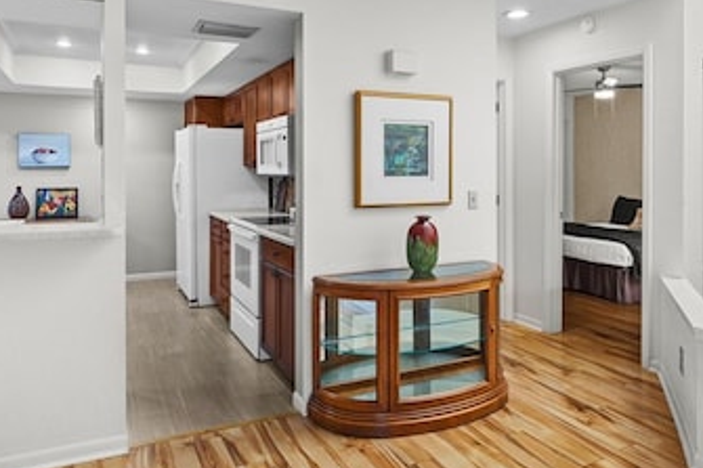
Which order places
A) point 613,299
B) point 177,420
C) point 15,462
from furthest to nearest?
1. point 613,299
2. point 177,420
3. point 15,462

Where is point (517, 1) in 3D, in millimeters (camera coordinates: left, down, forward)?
(-1074, -1527, 3400)

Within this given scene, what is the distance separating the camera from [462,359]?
10.1 feet

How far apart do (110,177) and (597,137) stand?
6.22 meters

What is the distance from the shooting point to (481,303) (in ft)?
10.1

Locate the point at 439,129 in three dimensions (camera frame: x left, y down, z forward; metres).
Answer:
(-0.51, -0.63, 3.14)

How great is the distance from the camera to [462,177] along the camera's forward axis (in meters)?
3.28

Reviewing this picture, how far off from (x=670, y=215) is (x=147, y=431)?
3.21m

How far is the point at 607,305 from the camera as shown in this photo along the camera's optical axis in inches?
205

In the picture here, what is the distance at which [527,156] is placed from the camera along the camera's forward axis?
4.29 metres

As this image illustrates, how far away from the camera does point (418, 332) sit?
9.72 ft

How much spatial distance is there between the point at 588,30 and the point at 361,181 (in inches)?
85.4

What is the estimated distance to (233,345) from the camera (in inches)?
163

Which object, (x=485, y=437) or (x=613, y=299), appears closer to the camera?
(x=485, y=437)

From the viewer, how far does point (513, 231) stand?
4.48 metres

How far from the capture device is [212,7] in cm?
261

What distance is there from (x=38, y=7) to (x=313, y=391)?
227cm

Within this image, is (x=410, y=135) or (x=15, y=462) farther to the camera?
(x=410, y=135)

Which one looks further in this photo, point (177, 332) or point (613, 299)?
point (613, 299)

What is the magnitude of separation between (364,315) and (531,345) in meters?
1.79

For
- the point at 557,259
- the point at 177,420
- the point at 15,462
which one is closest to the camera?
the point at 15,462

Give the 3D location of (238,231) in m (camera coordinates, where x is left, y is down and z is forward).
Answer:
(0.89, -0.04, 4.23)

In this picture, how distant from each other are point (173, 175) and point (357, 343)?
4.18 meters
